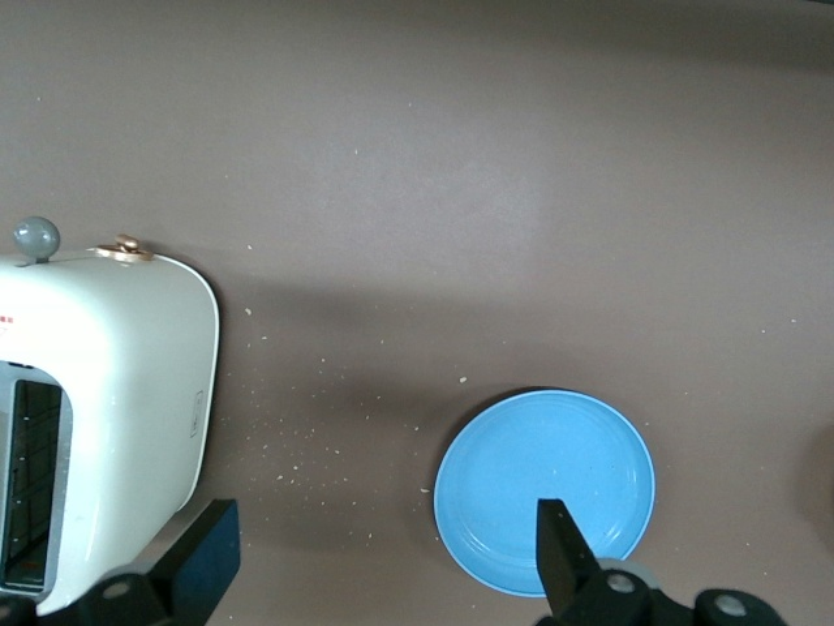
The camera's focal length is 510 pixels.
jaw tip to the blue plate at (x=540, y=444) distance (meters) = 0.320
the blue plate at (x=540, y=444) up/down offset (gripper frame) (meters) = down by 0.077
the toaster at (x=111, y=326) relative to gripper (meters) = left by 0.164, up by 0.047 and forward by 0.122
